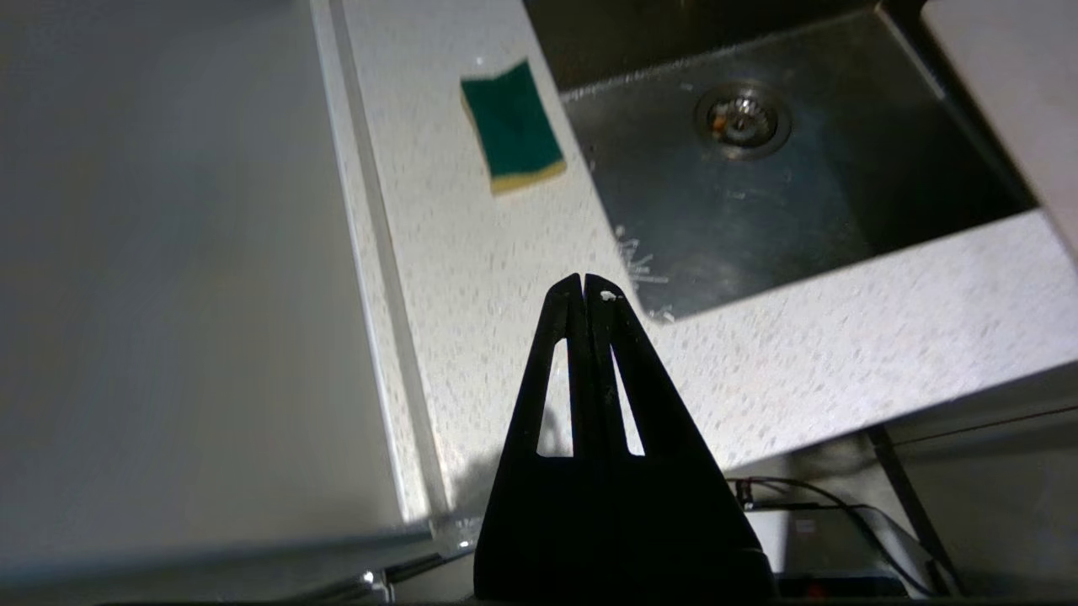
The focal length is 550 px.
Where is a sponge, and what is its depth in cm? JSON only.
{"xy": [512, 127], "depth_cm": 41.4}
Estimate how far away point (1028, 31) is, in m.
0.432
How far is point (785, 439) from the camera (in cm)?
33.7
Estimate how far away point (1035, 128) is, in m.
0.400
